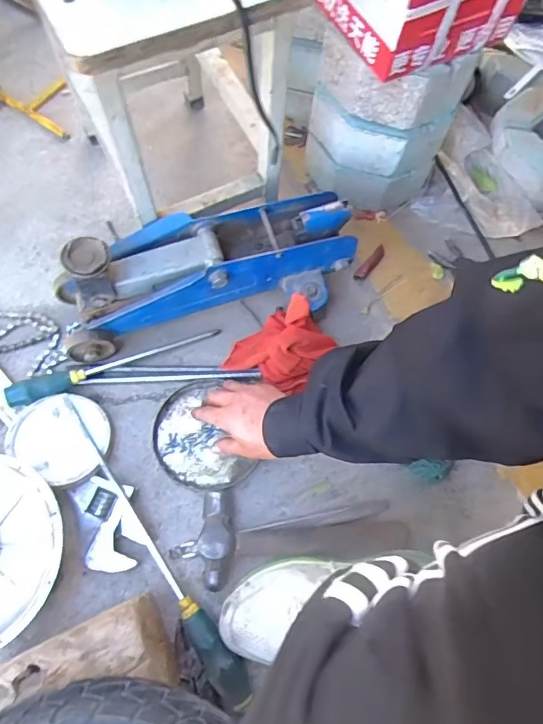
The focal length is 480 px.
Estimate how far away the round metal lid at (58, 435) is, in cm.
61.7
